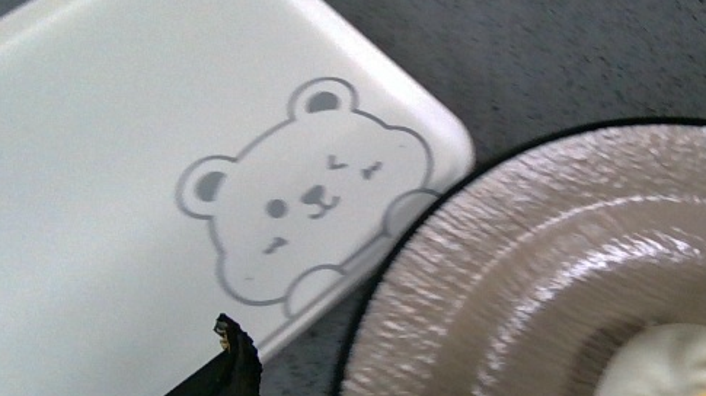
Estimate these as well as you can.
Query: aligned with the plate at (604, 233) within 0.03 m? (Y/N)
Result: N.
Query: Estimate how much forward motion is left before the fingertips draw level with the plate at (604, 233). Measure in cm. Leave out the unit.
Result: 10
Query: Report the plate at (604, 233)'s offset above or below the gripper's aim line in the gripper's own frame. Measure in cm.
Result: 3 down
